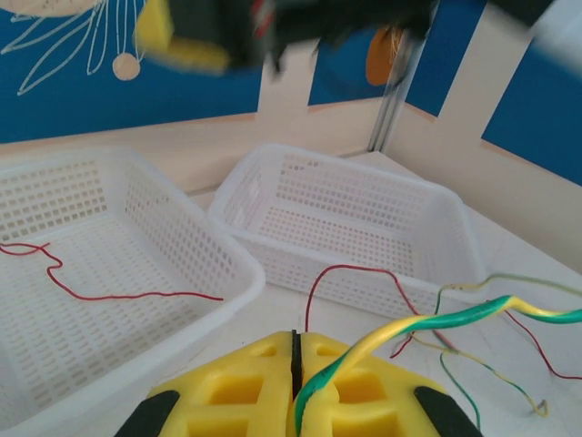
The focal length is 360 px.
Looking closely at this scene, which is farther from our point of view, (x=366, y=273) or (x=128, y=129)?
(x=128, y=129)

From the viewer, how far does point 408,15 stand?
9.39 inches

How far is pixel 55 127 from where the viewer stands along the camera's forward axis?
0.47m

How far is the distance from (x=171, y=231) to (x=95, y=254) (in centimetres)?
11.3

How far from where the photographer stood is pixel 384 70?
827 millimetres

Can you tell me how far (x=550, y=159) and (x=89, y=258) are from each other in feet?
2.64

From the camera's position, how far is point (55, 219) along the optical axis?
1.620 ft

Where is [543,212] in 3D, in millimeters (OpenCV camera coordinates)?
(501, -11, 704)

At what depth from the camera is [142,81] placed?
0.50 metres

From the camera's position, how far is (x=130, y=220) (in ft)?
1.73

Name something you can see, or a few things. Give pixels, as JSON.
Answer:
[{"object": "yellow-and-green twisted wire", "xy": [398, 330]}]

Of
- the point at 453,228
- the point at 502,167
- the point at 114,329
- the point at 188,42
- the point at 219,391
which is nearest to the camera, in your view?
the point at 219,391

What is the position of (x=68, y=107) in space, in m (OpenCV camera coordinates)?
(-0.292, -0.144, 0.465)

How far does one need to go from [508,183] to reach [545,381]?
42.7 cm

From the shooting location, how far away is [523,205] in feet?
2.39

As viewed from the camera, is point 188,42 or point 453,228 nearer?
point 188,42

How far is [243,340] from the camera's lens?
1.379ft

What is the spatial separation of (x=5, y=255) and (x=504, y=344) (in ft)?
2.19
